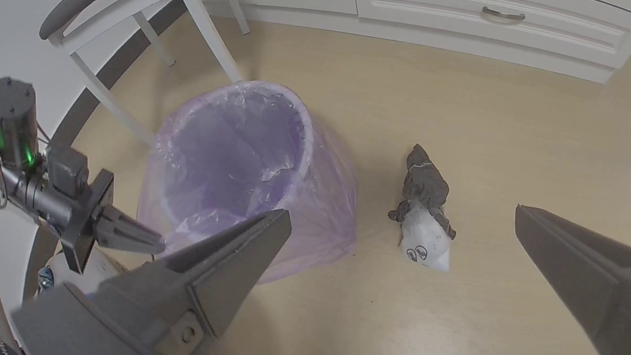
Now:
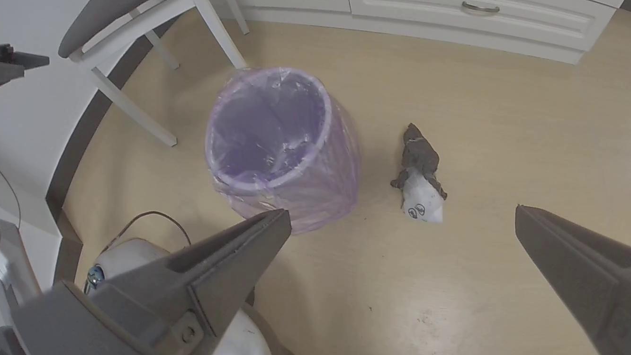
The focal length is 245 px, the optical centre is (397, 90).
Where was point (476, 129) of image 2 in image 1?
[494, 154]
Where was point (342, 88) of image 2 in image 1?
[341, 98]
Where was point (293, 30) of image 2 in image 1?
[296, 32]
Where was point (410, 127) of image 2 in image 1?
[416, 149]
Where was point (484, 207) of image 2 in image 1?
[499, 250]
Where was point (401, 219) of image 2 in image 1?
[397, 259]
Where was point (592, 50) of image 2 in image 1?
[620, 70]
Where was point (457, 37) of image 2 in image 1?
[475, 48]
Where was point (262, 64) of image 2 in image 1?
[257, 68]
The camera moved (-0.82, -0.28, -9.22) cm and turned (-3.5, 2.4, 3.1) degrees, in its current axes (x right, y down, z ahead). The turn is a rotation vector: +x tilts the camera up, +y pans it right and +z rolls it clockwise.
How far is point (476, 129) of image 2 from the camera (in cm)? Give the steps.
Match in image 1: (494, 154)
Lens distortion: small
Corrected for the turn = (494, 154) rotated by (3.5, -2.4, -3.1) degrees = (484, 133)
Shift in x = 484 - 476 = 8 px, too small to triangulate
Depth: about 62.5 cm
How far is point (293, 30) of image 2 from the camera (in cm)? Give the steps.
Match in image 1: (296, 32)
Lens distortion: too large to triangulate
Depth: about 87.1 cm
